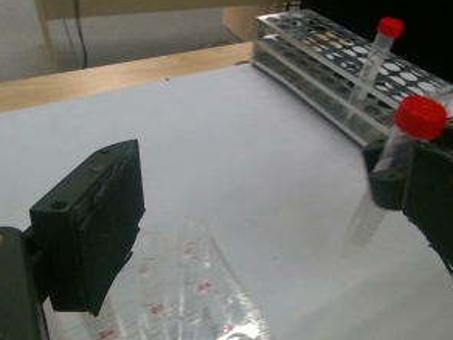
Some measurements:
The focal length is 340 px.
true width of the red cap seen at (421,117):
2 cm
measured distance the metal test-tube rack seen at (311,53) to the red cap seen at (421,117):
28 cm
